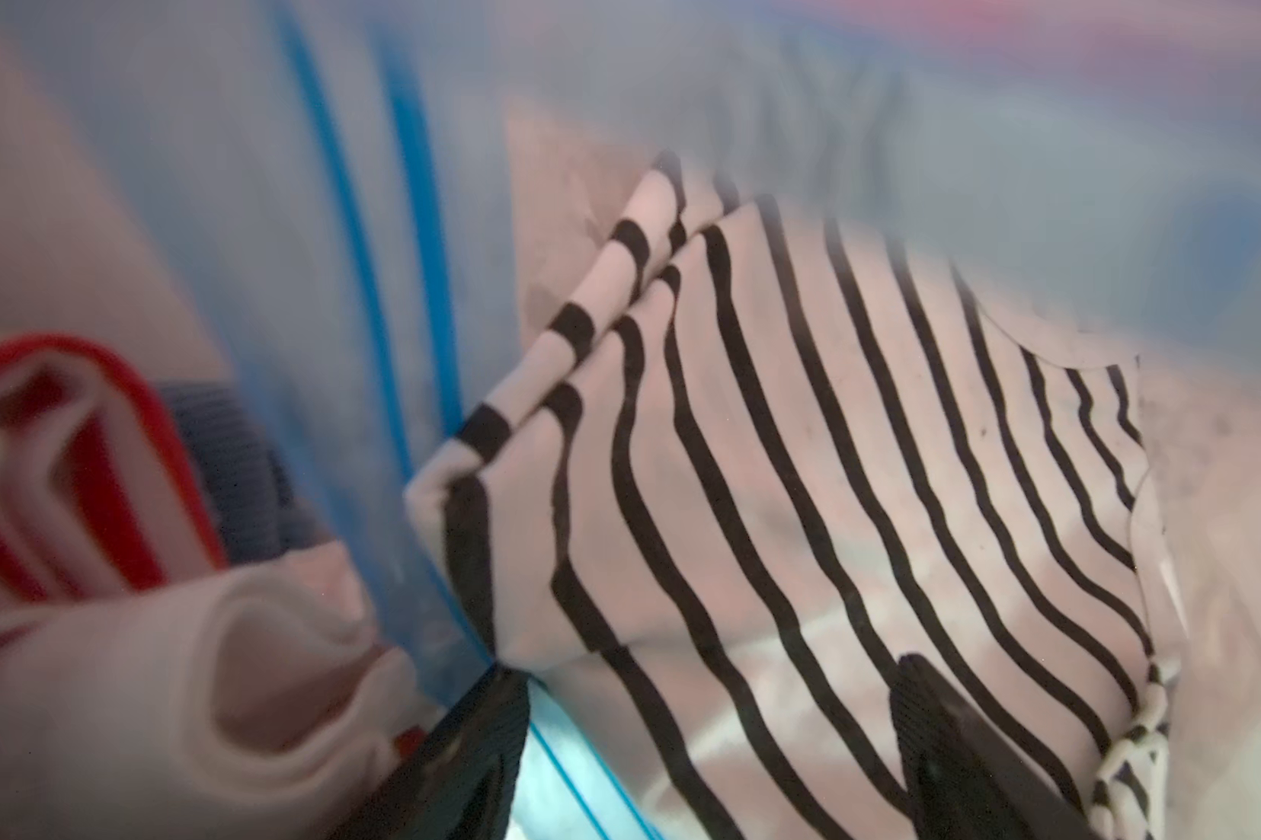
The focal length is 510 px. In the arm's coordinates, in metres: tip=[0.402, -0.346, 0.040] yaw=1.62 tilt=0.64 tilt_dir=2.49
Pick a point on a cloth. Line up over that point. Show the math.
Cloth: at (834, 480)
Where the gripper would land: (669, 645)
Error right in the picture ≈ 0.053 m
Error up in the picture ≈ 0.029 m
Picture right, in the arm's axes = (cos(yaw), sin(yaw)) = (cos(1.62), sin(1.62)) = (-0.049, 0.999)
Picture up, in the arm's axes = (-sin(yaw), cos(yaw)) = (-0.999, -0.049)
Move = error right * picture right + error up * picture up = 0.053 * (-0.049, 0.999) + 0.029 * (-0.999, -0.049) = (-0.032, 0.052) m
Target = tip + move = (0.402, -0.346) + (-0.032, 0.052) = (0.370, -0.294) m
Length of the move = sqrt((-0.032)^2 + 0.052^2) = 0.061 m
Lined up already (within 0.02 m)? 0.061 >= 0.02, so no
